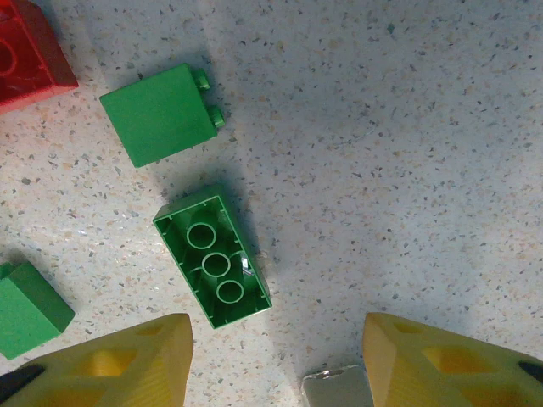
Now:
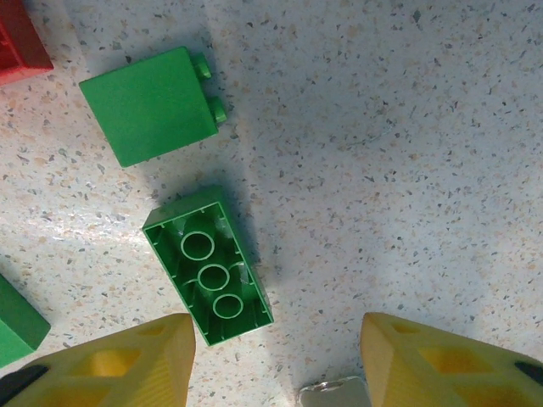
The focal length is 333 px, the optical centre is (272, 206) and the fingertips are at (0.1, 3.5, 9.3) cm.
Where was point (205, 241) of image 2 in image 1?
[208, 231]
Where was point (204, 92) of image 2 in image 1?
[204, 102]
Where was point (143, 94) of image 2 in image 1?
[153, 105]
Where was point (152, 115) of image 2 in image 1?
[160, 123]
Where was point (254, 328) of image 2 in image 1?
[255, 313]
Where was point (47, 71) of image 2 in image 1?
[73, 89]
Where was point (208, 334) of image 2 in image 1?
[213, 317]
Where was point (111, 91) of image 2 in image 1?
[125, 104]
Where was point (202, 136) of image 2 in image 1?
[203, 139]
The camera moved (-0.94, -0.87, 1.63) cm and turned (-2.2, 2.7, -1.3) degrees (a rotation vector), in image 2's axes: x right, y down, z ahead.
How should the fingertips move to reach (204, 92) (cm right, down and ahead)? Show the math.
In image 1: (204, 102)
Lens distortion: small
Without the rotation = (204, 102) rotated by (2.2, -2.7, 1.3) degrees = (189, 85)
Disparity in x = 189 − 204 = -15 px
Pixels from centre = 189 − 272 = -83 px
Depth = (focal length × move right − pixels from centre × move ahead) ÷ disparity = (333 × (-0.94) − (-83) × 1.63) ÷ (-15) = (-313.02 − (-135.29)) ÷ (-15) = -177.73 ÷ (-15) = 11.8 cm
Right of the camera = (x − centre x) × depth ÷ focal length = (204 − 272) × 11.8 ÷ 333 = -2.4 cm
Down from the camera = (y − centre y) × depth ÷ focal length = (92 − 206) × 11.8 ÷ 333 = -4.0 cm
From the fingertips = (right, down, depth) − fingertips = (-2.4, -4.0, 11.8) − (0.1, 3.5, 9.3) = (-2.5, -7.5, 2.5) cm
Would closing now pinch that exact spot? no
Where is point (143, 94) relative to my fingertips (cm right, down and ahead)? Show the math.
In image 1: (153, 105)
Lens distortion: small
Without the rotation = (153, 105) rotated by (2.2, -2.7, 1.3) degrees = (136, 86)
Disparity in y = 86 − 94 = -8 px, too small to triangulate
Estimated depth ≈ 11.3 cm
Right of the camera = (x − centre x) × depth ÷ focal length = (143 − 272) × 11.3 ÷ 333 = -4.4 cm
Down from the camera = (y − centre y) × depth ÷ focal length = (94 − 206) × 11.3 ÷ 333 = -3.8 cm
From the fingertips = (right, down, depth) − fingertips = (-4.4, -3.8, 11.3) − (0.1, 3.5, 9.3) = (-4.5, -7.3, 2.0) cm
Would closing now pinch that exact spot? no
